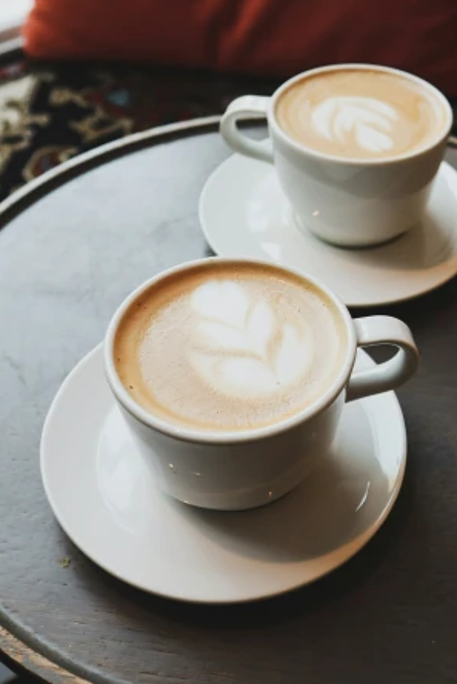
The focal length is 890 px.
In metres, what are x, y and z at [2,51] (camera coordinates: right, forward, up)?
(-0.33, 1.30, 0.43)

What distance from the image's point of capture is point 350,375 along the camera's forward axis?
477 mm

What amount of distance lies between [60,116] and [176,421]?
797 millimetres

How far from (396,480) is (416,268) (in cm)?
19

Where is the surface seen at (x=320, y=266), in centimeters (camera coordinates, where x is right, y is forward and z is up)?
(7, 66, 6)

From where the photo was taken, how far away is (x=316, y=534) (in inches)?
19.7

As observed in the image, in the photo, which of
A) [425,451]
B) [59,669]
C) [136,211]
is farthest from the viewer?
[136,211]

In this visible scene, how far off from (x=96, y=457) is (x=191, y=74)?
30.9 inches

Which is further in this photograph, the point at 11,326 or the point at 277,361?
the point at 11,326

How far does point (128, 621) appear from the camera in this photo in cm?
49

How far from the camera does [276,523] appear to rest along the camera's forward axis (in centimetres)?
51

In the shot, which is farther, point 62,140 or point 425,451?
point 62,140

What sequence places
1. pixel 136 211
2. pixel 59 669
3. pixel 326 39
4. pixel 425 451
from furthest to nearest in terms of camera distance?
pixel 326 39, pixel 136 211, pixel 425 451, pixel 59 669

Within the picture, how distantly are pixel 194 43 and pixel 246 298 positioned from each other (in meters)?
0.73

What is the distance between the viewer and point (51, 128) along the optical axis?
114 cm

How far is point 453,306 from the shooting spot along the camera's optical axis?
0.65m

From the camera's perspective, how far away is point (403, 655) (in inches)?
18.8

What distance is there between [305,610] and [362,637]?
3 centimetres

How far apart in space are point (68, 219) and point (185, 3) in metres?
0.52

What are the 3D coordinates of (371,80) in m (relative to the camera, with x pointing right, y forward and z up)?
(0.12, 0.70, 0.21)

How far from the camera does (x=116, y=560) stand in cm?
49

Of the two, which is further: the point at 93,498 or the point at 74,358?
the point at 74,358

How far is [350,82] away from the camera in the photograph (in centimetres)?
70
